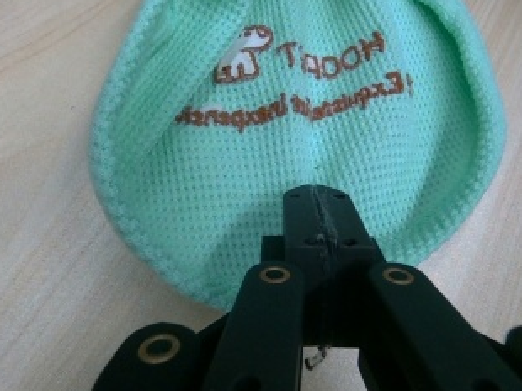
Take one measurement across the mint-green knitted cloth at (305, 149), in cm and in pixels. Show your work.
True size: about 12.7 cm
Opposite edges: (91, 149), (500, 149)
Apparent size = 500 - 91 = 409 px
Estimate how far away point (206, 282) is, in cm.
8.9
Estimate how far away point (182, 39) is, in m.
0.103
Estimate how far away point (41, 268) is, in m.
0.099
